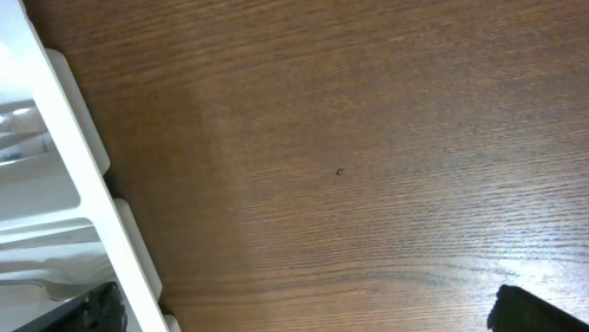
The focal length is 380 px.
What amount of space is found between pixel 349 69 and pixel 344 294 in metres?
0.16

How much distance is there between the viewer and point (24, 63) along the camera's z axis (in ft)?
0.64

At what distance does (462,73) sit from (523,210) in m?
0.10

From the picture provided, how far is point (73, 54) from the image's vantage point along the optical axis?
9.80 inches

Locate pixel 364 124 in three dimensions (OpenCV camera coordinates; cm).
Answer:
(4.4, -2.6, 23.8)

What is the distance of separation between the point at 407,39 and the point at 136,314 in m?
0.24

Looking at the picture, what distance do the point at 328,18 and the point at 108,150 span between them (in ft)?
0.57

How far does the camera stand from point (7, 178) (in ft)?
0.89

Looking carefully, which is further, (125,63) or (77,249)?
(77,249)

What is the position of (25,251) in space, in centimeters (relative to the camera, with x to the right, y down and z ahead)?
(-20.8, 6.6, 30.2)

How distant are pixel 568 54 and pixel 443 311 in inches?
7.41

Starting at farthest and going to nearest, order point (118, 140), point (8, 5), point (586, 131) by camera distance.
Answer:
point (118, 140) → point (586, 131) → point (8, 5)

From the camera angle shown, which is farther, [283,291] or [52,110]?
[283,291]

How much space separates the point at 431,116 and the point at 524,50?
0.203 ft

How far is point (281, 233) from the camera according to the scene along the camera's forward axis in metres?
0.27

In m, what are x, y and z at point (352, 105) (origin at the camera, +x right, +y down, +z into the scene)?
(0.036, -0.037, 0.235)

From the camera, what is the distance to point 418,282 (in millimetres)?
272

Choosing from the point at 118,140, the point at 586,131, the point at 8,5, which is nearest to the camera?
the point at 8,5

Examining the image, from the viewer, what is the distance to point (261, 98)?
0.793 feet

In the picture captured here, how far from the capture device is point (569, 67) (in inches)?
8.26

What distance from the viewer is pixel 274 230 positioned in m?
0.27

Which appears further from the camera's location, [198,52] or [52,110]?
[198,52]

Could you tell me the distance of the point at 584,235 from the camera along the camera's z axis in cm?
24.2
